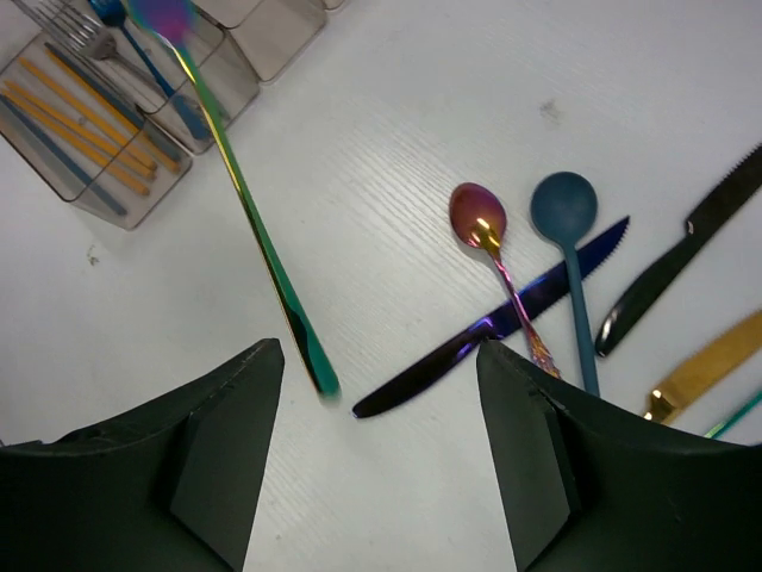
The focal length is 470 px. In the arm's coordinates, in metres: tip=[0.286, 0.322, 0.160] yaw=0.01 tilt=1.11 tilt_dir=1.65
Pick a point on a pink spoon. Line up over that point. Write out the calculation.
Pink spoon: pixel (479, 217)
Spot straight below the gripper: (418, 376)
Offset right in the image ≈ 0.043 m
Offset up in the image ≈ 0.099 m
Image right, in the arm's axes = (cos(yaw), sin(yaw)) = (cos(0.01), sin(0.01)) = (1.000, 0.010)
Image up, in the arm's axes = (-sin(yaw), cos(yaw)) = (-0.010, 1.000)
Move = offset right × image right + offset up × image up = 0.043 × (1.000, 0.010) + 0.099 × (-0.010, 1.000) = (0.042, 0.099) m
New position = tip + move = (0.286, 0.322) + (0.042, 0.099) = (0.328, 0.421) m
Distance to move = √(0.042² + 0.099²) = 0.108 m
Lined up before the move (within 0.02 m)? 0.108 ≥ 0.02, so no
